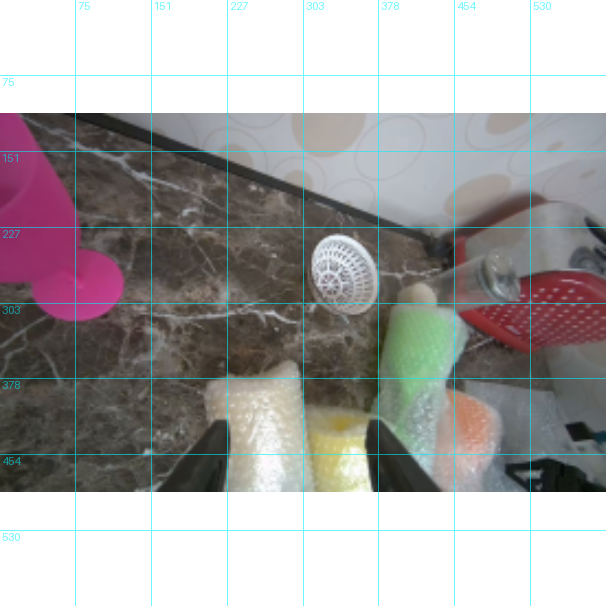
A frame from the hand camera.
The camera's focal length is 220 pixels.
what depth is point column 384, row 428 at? 8.6 centimeters, roughly.
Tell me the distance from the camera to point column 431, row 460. The depth is 27.5 centimeters.
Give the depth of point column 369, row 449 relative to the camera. Maybe 9.3 centimeters.
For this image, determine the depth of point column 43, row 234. Its depth is about 12.6 centimeters.
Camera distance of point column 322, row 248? 33.1 centimeters, roughly.
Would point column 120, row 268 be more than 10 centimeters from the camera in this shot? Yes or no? Yes.
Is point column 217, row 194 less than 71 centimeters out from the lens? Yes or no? Yes.
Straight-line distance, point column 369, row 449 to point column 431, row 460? About 25.5 centimeters apart.
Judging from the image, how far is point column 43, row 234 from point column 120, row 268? Looks like 14.2 centimeters.
